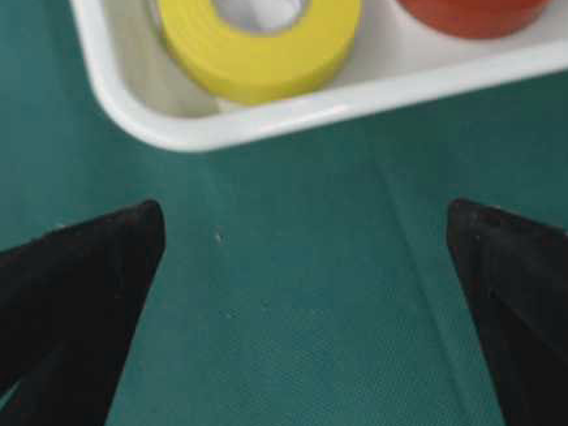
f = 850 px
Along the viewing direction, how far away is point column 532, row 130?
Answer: approx. 322 mm
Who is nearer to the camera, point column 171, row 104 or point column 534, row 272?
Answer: point column 534, row 272
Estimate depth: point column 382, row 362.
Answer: approx. 286 mm
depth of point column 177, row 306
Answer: approx. 287 mm
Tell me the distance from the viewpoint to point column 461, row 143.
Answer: approx. 318 mm
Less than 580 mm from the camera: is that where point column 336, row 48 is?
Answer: yes
